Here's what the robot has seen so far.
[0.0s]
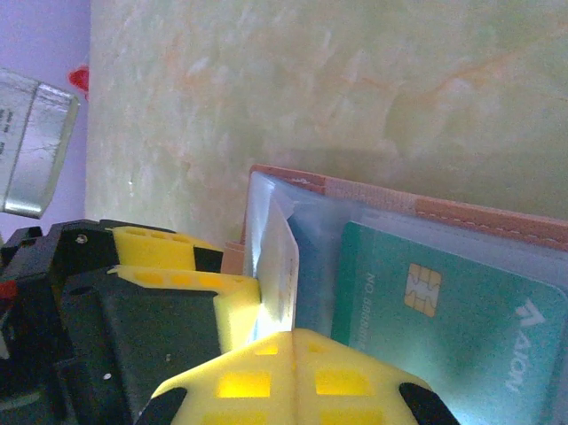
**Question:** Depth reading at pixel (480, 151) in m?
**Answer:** 0.096

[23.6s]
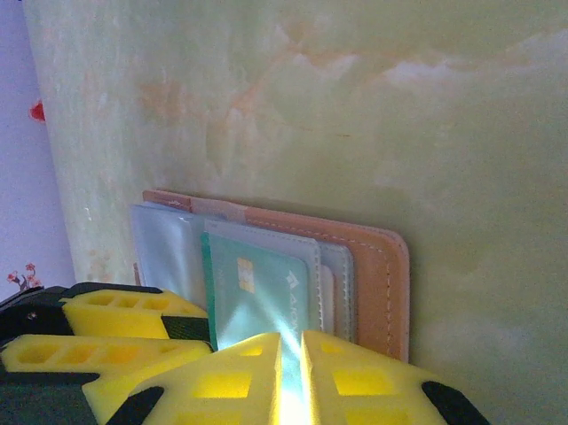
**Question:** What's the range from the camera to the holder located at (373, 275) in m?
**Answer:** 0.082

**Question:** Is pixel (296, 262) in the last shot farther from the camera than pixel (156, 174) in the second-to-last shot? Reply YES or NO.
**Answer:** NO

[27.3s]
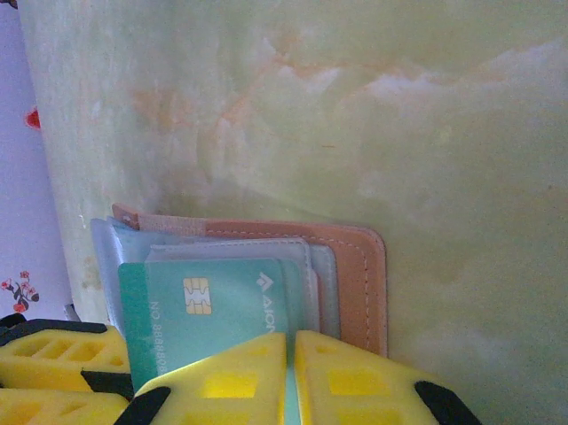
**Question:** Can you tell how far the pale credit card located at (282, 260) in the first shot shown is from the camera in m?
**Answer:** 0.123

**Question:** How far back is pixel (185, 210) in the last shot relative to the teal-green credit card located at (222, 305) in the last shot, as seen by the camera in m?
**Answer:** 0.055

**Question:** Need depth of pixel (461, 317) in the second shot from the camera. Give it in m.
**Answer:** 0.070

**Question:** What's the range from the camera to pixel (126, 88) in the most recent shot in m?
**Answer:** 0.186

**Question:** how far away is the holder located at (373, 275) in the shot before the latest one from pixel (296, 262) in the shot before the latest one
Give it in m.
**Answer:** 0.021

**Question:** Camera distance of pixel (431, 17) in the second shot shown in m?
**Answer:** 0.064

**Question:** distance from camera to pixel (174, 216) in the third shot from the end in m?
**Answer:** 0.246

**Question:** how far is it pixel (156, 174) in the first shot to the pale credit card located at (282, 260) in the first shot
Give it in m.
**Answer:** 0.184

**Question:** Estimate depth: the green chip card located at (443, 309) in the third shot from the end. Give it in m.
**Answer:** 0.088

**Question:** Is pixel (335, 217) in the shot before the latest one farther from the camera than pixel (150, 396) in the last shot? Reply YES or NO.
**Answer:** YES

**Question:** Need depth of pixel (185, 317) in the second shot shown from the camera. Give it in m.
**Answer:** 0.137

